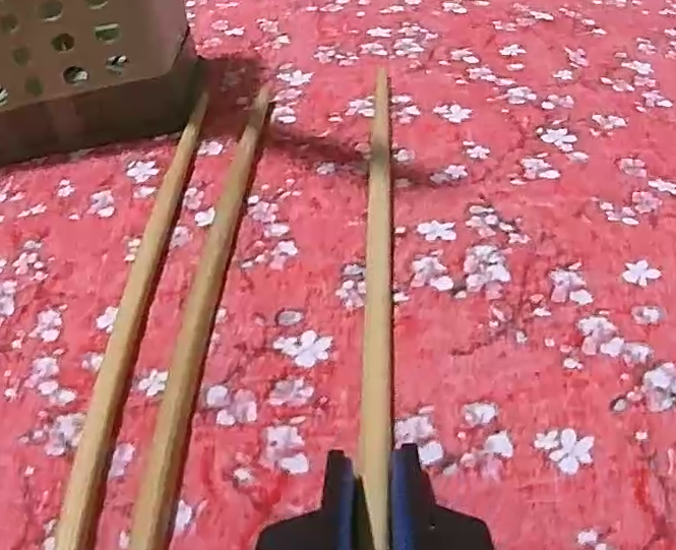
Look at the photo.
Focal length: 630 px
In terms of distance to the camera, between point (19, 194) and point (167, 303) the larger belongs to point (19, 194).
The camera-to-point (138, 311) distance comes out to 165 mm.
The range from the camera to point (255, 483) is 131 mm.
